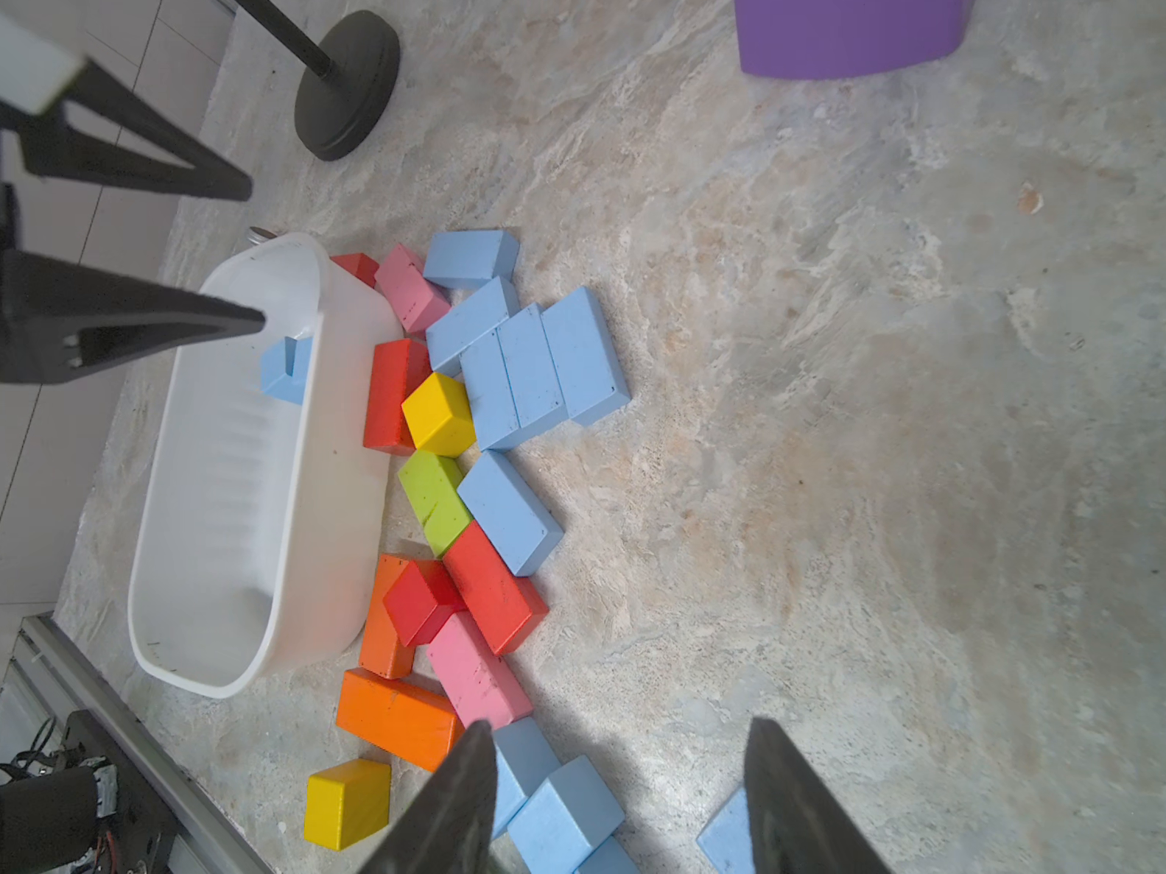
Suppose you skip the blue brick at (x=472, y=255) except when it is farther from the camera than the blue block at (x=570, y=813). Do you skip the blue brick at (x=472, y=255)? no
If the blue block at (x=570, y=813) and the blue brick at (x=472, y=255) swapped places, would the blue block at (x=570, y=813) look smaller to the camera afterward? yes
Which half of the photo, right or left, would you crop off to keep the part of the black stand at (x=349, y=80)? right
